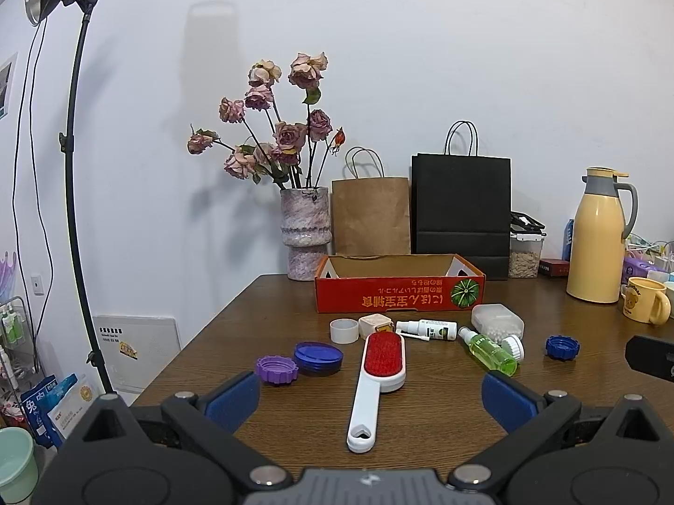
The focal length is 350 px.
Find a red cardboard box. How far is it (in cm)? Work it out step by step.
Pixel: (400, 294)
Edges: (314, 284), (485, 283)
Size in the image = sqrt((485 - 314)^2 + (284 - 283)^2) = 171 px
Physical size: about 32.6 cm
Depth = focal length * physical size / size in the image = 350 * 32.6 / 171 = 66.7 cm
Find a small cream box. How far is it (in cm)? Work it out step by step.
Pixel: (375, 324)
Edges: (359, 329), (391, 320)
Size in the image = sqrt((391 - 359)^2 + (329 - 320)^2) = 33 px
Physical size: about 5.1 cm
Depth = focal length * physical size / size in the image = 350 * 5.1 / 33 = 54.1 cm
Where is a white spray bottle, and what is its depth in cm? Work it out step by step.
Pixel: (427, 330)
Edges: (396, 327), (456, 332)
Size in the image = sqrt((456 - 396)^2 + (332 - 327)^2) = 60 px
Physical size: about 9.8 cm
Depth = focal length * physical size / size in the image = 350 * 9.8 / 60 = 57.2 cm
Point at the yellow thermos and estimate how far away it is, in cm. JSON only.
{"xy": [598, 238], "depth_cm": 65.2}
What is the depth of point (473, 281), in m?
0.65
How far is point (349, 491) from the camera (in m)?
0.06
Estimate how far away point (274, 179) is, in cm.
80.6
